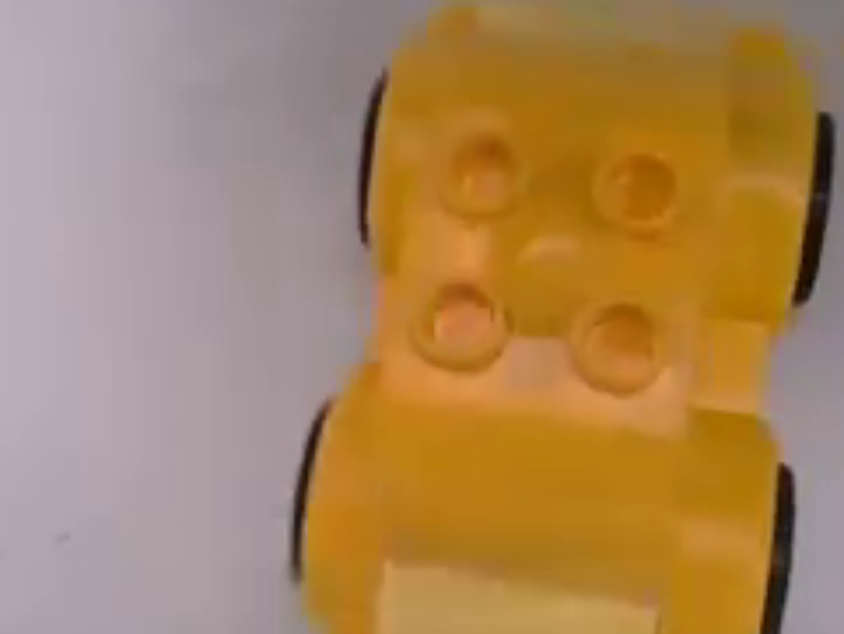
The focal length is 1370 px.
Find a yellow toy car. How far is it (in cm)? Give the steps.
Pixel: (530, 527)
Edge pixels: (372, 324), (765, 394)
Span in pixels = sqrt((765 - 372)^2 + (394 - 324)^2) = 399 px
Actual span: about 4.8 cm
Depth = focal length * actual span / span in pixels = 1370 * 4.8 / 399 = 16.5 cm
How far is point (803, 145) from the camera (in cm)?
16.1
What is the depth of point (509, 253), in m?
0.153
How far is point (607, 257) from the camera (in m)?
0.151
